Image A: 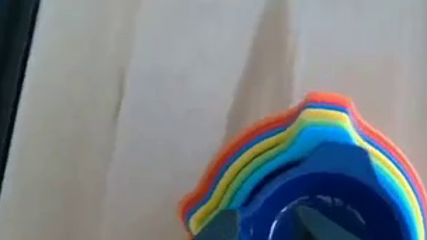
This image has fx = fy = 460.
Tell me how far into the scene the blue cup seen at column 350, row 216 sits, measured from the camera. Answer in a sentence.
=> Relative to the camera, the blue cup seen at column 350, row 216 sits at a depth of 5.8 inches.
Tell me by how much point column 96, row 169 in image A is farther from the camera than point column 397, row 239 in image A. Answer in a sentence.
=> Relative to the camera, point column 96, row 169 in image A is deeper than point column 397, row 239 in image A by 3.2 inches.
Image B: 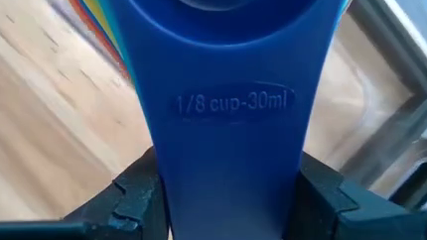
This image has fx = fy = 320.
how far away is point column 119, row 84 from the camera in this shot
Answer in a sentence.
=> The camera depth at point column 119, row 84 is 10.0 inches.
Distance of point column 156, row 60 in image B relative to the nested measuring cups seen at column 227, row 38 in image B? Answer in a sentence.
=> Measured in 3D, the distance from the nested measuring cups seen at column 227, row 38 in image B to point column 156, row 60 in image B is 0.6 inches.
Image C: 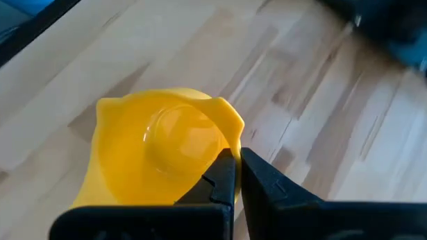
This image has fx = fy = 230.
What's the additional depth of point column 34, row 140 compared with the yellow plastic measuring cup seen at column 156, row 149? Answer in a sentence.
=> The difference in camera distance, point column 34, row 140 minus the yellow plastic measuring cup seen at column 156, row 149, is 4.3 inches.
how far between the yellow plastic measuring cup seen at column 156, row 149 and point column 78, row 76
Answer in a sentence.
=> The straight-line distance between the yellow plastic measuring cup seen at column 156, row 149 and point column 78, row 76 is 7.7 inches.
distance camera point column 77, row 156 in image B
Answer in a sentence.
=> The distance from the camera to point column 77, row 156 in image B is 9.9 inches.
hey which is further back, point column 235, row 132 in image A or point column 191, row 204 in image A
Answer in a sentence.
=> Of point column 235, row 132 in image A and point column 191, row 204 in image A, the more remote from the camera is point column 235, row 132 in image A.
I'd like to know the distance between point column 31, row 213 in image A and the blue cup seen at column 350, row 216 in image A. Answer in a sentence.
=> A string stretched from point column 31, row 213 in image A to the blue cup seen at column 350, row 216 in image A would measure 6.0 inches.
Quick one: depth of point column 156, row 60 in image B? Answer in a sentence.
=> Measured from the camera, point column 156, row 60 in image B is 2.5 inches away.
